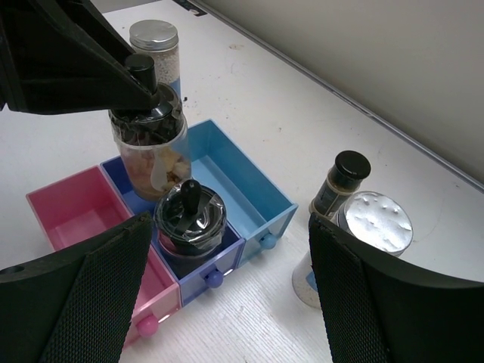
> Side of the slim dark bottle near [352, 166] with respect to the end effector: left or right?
Right.
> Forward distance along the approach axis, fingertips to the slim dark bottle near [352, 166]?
Approximately 14.3 cm.
